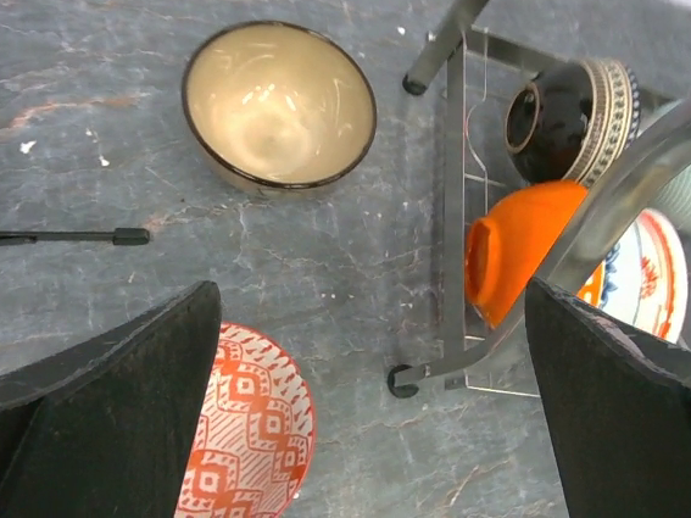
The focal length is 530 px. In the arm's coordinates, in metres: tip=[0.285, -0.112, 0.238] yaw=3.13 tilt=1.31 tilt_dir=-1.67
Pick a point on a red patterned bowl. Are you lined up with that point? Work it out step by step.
Red patterned bowl: pixel (248, 427)
Spot straight below the gripper: (264, 381)
Error right in the picture ≈ -0.006 m
Error up in the picture ≈ -0.025 m
Picture right, in the arm's axes = (cos(yaw), sin(yaw)) = (cos(3.13), sin(3.13)) = (-1.000, 0.012)
Picture up, in the arm's axes = (-sin(yaw), cos(yaw)) = (-0.012, -1.000)
Move = error right × picture right + error up × picture up = -0.006 × (-1.000, 0.012) + (-0.025) × (-0.012, -1.000) = (0.006, 0.025) m
New position = tip + move = (0.285, -0.112) + (0.006, 0.025) = (0.291, -0.087) m
Length of the move = √(0.006² + 0.025²) = 0.026 m
Lined up (within 0.02 m)? 0.026 ≥ 0.02, so no
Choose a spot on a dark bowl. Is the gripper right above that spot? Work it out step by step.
Dark bowl: pixel (566, 116)
Spot straight below the gripper: (264, 381)
Error right in the picture ≈ 0.177 m
Error up in the picture ≈ 0.172 m
Picture right, in the arm's axes = (cos(yaw), sin(yaw)) = (cos(3.13), sin(3.13)) = (-1.000, 0.012)
Picture up, in the arm's axes = (-sin(yaw), cos(yaw)) = (-0.012, -1.000)
Move = error right × picture right + error up × picture up = 0.177 × (-1.000, 0.012) + 0.172 × (-0.012, -1.000) = (-0.179, -0.170) m
New position = tip + move = (0.285, -0.112) + (-0.179, -0.170) = (0.106, -0.282) m
Length of the move = √((-0.179)² + (-0.170)²) = 0.247 m
Lined up (within 0.02 m)? 0.247 ≥ 0.02, so no
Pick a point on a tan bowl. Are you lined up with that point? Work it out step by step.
Tan bowl: pixel (280, 107)
Spot straight below the gripper: (264, 381)
Error right in the picture ≈ -0.003 m
Error up in the picture ≈ 0.204 m
Picture right, in the arm's axes = (cos(yaw), sin(yaw)) = (cos(3.13), sin(3.13)) = (-1.000, 0.012)
Picture up, in the arm's axes = (-sin(yaw), cos(yaw)) = (-0.012, -1.000)
Move = error right × picture right + error up × picture up = -0.003 × (-1.000, 0.012) + 0.204 × (-0.012, -1.000) = (0.001, -0.204) m
New position = tip + move = (0.285, -0.112) + (0.001, -0.204) = (0.286, -0.316) m
Length of the move = √(0.001² + (-0.204)²) = 0.204 m
Lined up (within 0.02 m)? 0.204 ≥ 0.02, so no
